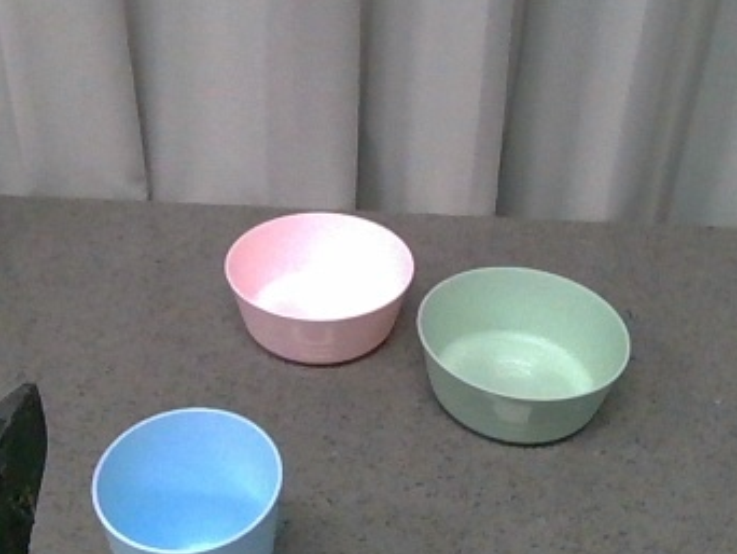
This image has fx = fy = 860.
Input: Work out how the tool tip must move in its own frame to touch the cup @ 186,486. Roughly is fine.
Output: 7 cm to the left; 24 cm down; 21 cm forward.
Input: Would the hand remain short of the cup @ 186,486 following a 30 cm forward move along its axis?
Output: No.
